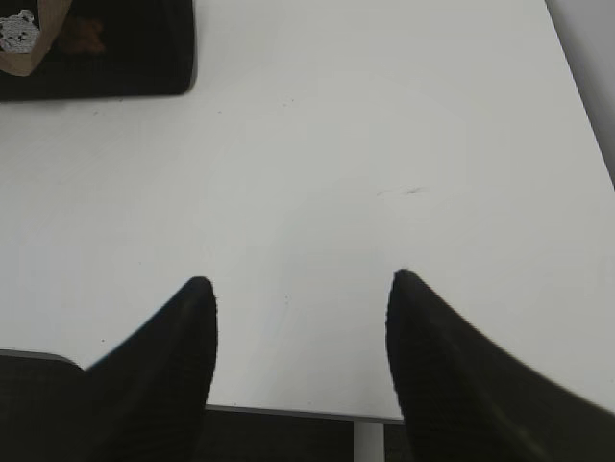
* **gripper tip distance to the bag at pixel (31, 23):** 15.3 inches
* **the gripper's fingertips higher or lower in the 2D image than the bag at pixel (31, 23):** lower
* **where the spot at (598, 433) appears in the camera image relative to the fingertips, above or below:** below
